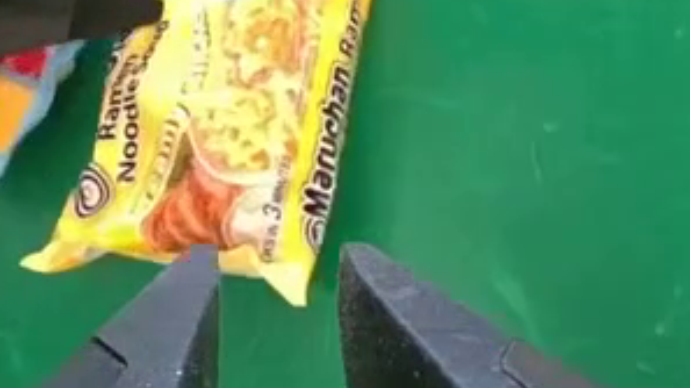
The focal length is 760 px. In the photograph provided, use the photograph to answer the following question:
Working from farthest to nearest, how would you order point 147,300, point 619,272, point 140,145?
point 140,145 > point 619,272 > point 147,300

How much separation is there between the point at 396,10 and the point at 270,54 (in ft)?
0.180

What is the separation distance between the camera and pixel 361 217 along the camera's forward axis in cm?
26.8

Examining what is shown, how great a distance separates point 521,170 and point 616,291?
4.6 centimetres

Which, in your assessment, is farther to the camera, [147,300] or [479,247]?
[479,247]

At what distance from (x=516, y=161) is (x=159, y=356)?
19.6 cm

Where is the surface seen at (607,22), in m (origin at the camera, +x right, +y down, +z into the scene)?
(0.082, -0.055, 0.255)

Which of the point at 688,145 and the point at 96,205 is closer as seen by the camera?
the point at 688,145

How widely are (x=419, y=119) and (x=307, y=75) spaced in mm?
42

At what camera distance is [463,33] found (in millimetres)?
276

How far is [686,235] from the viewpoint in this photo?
8.80 inches

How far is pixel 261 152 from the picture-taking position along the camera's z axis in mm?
258

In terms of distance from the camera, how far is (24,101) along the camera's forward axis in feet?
1.021

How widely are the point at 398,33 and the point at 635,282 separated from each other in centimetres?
12.0

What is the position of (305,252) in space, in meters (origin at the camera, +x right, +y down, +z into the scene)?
(-0.014, 0.019, 0.250)

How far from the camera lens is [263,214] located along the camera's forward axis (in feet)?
0.823

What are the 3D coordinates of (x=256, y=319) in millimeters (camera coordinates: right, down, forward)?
(-32, 44, 270)

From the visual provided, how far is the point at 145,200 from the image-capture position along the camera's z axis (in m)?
0.273

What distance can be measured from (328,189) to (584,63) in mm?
90

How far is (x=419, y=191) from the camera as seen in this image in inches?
10.33

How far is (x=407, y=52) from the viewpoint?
0.283 meters

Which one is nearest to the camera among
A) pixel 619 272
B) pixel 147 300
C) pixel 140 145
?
pixel 147 300
